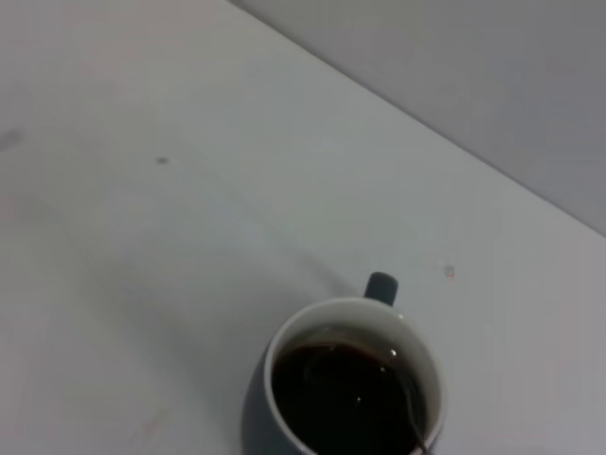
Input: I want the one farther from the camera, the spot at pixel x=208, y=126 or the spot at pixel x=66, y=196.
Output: the spot at pixel x=208, y=126
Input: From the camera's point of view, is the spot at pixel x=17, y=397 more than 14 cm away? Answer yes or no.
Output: yes
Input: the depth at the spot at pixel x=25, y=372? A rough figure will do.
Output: 31 cm
